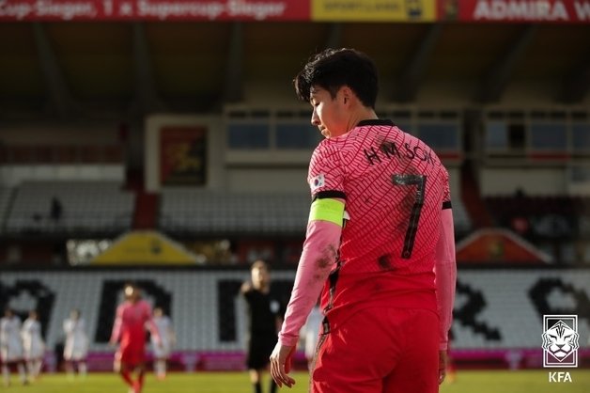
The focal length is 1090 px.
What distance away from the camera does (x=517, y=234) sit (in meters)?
40.3

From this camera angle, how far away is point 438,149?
41750 millimetres

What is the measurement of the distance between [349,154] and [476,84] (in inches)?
1489

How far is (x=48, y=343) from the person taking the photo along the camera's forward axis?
3105cm

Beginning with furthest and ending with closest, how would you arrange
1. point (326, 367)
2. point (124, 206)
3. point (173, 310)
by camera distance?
point (124, 206) → point (173, 310) → point (326, 367)

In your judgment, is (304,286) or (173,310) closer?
(304,286)

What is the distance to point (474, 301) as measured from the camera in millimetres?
33750

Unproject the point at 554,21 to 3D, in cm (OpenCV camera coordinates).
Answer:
(840, -567, 3541)

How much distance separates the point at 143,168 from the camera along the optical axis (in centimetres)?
4456

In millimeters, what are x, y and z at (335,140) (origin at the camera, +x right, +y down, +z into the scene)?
(159, -218, 4266)

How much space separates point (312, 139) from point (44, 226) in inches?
410

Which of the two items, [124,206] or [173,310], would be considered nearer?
[173,310]

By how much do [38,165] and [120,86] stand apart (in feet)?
16.7

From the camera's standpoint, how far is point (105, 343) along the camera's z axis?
102ft

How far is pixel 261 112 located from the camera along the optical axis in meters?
41.3

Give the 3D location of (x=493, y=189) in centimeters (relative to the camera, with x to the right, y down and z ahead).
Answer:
(768, -27, 4231)

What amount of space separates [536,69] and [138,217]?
15.6 metres

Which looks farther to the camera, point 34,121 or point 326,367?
point 34,121

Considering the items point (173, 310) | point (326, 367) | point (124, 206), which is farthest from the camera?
point (124, 206)

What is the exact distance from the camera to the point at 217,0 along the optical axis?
34.8 metres

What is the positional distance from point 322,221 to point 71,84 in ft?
122

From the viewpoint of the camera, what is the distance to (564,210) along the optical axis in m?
41.1

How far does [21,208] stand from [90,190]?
9.26ft
